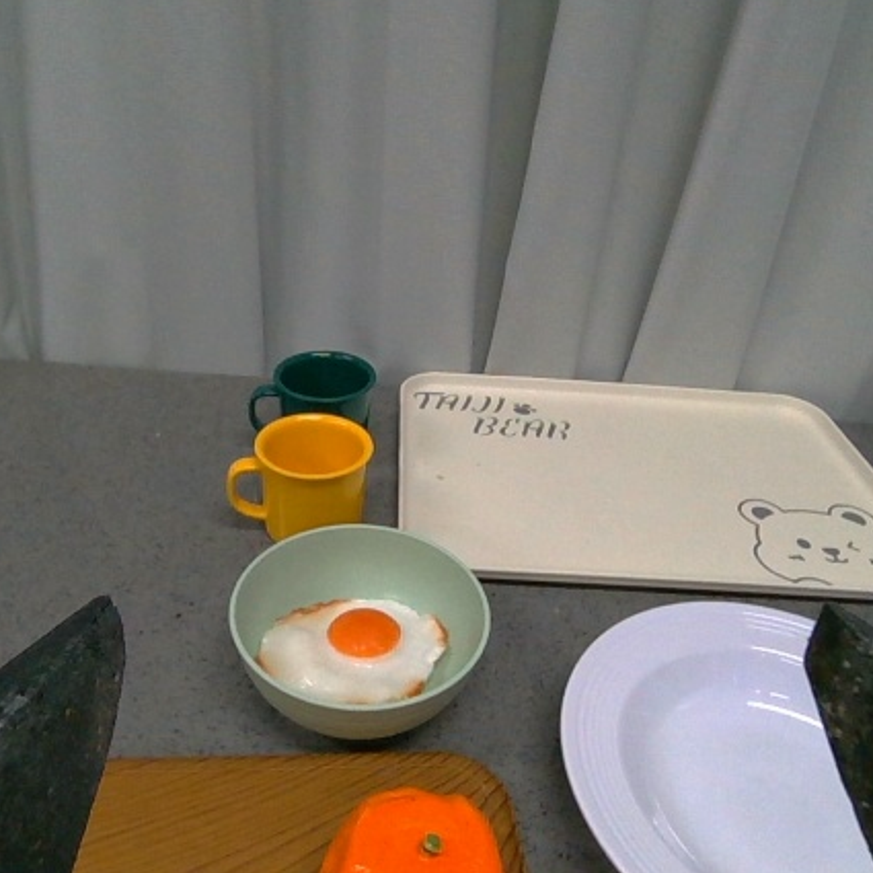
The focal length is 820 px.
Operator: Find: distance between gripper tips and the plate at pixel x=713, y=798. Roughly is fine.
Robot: 361 millimeters
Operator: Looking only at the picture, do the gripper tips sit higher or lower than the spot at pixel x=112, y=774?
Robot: higher
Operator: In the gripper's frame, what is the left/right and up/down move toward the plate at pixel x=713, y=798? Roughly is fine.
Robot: right by 152 millimeters, then down by 268 millimeters
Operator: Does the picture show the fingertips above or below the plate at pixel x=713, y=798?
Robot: above
